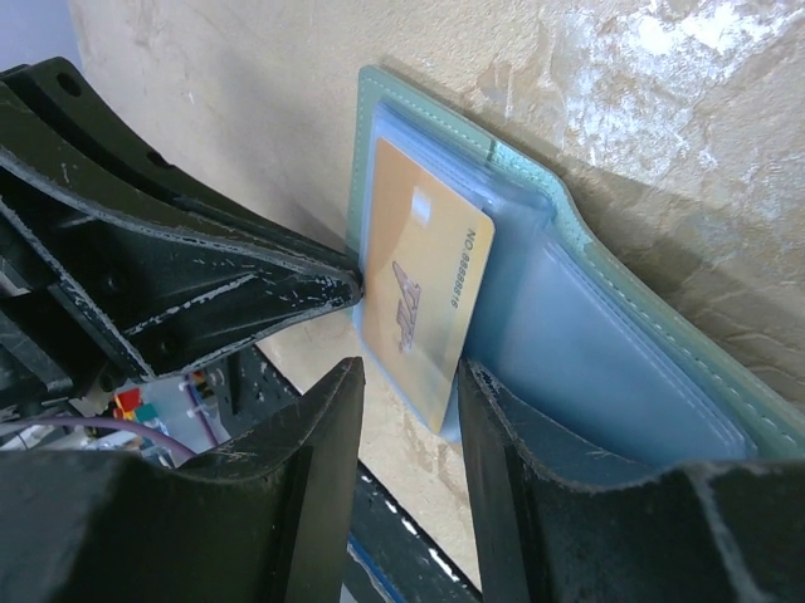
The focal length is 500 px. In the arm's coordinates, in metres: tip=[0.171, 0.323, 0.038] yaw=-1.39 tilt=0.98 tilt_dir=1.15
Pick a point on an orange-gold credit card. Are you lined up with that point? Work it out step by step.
Orange-gold credit card: at (429, 245)
Spot straight below the gripper: (440, 355)
Offset right in the picture ≈ -0.004 m
Offset up in the picture ≈ 0.035 m
Picture right, in the arm's axes = (cos(yaw), sin(yaw)) = (cos(-1.39), sin(-1.39)) = (0.180, -0.984)
Picture up, in the arm's axes = (-sin(yaw), cos(yaw)) = (0.984, 0.180)
Move = offset right · picture right + offset up · picture up = -0.004 · (0.180, -0.984) + 0.035 · (0.984, 0.180) = (0.034, 0.010) m
New position = tip + move = (0.171, 0.323) + (0.034, 0.010) = (0.205, 0.333) m
Distance to move = √(0.034² + 0.010²) = 0.035 m
Lined up (within 0.02 m)? 0.035 ≥ 0.02, so no
